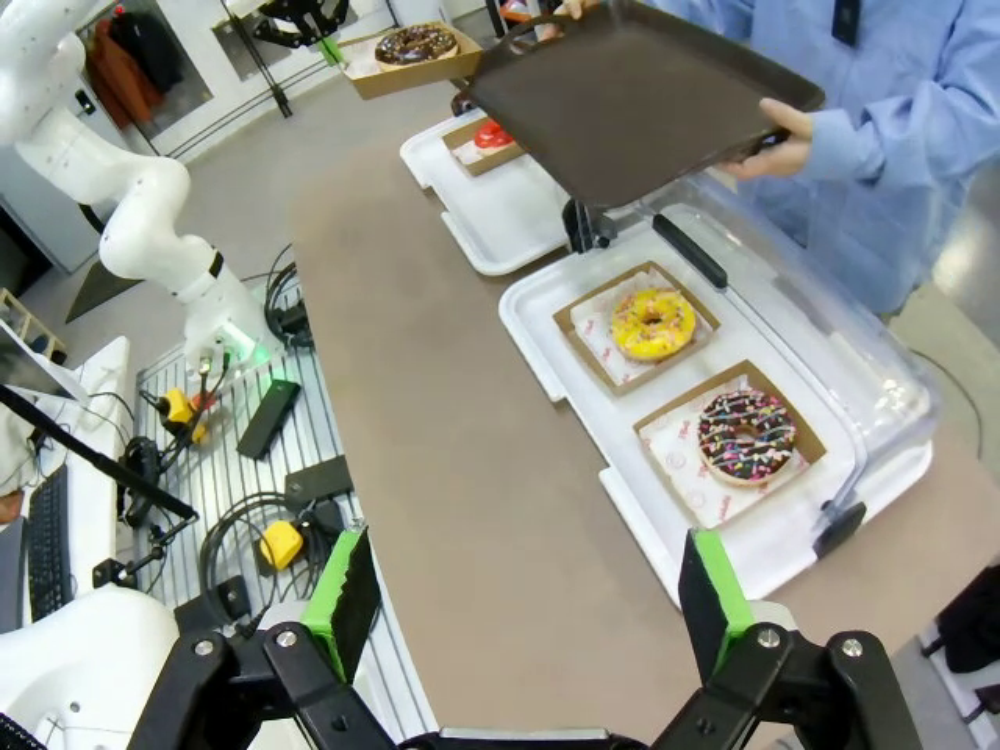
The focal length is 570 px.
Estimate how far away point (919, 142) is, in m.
0.404
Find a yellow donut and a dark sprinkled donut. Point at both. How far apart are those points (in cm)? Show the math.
Yellow donut: pixel (653, 321), depth ≈ 61.1 cm
Dark sprinkled donut: pixel (422, 42), depth ≈ 54.0 cm
Gap in the image plane ≈ 39.8 cm
Depth gap = 61.1 − 54.0 = 7.1 cm
Straight-line distance = √(gap in the image plane² + depth gap²) = √(39.8² + 7.1²) = 40.4 cm
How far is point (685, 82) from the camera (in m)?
0.508
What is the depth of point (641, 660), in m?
0.447
